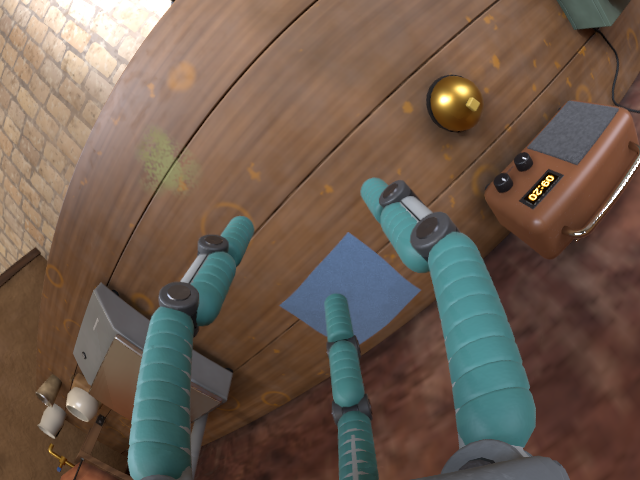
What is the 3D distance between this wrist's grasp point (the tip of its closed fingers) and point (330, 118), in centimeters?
25.9

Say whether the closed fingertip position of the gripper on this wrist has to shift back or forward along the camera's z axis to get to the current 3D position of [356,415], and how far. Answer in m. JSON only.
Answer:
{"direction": "back", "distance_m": 0.050}

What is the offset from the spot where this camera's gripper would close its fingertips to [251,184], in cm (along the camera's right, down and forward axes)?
(-9.5, -8.5, 23.2)

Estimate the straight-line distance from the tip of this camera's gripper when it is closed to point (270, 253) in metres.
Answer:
0.291

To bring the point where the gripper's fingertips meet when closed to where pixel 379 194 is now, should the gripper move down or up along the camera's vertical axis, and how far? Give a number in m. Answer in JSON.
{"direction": "up", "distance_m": 0.028}

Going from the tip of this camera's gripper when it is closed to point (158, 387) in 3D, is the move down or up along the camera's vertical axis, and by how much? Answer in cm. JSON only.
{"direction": "down", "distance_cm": 3.0}

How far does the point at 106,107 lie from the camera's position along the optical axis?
0.330 m

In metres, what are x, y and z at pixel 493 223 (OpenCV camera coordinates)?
(0.297, -0.028, 0.439)

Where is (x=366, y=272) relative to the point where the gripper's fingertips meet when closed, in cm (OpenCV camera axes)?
(7.7, 4.6, 30.1)

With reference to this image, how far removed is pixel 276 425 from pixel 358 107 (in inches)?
26.89

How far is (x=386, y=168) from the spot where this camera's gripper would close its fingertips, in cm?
27.0

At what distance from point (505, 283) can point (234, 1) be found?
1.891ft

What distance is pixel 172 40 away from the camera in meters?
0.300

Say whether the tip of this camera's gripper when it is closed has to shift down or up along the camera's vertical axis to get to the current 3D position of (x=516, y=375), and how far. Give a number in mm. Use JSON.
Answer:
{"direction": "down", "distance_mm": 18}

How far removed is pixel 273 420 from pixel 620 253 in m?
0.773

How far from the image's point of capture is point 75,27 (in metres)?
0.835

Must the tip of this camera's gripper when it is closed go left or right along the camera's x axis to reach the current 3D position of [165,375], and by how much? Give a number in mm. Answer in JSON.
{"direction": "left", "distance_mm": 40}

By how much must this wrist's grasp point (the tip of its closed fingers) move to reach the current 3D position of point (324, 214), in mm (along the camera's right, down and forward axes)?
(8, -44, 256)

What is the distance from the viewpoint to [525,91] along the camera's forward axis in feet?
1.116

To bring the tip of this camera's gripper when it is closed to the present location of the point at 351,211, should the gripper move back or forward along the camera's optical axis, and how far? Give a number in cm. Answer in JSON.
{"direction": "forward", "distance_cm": 25.6}
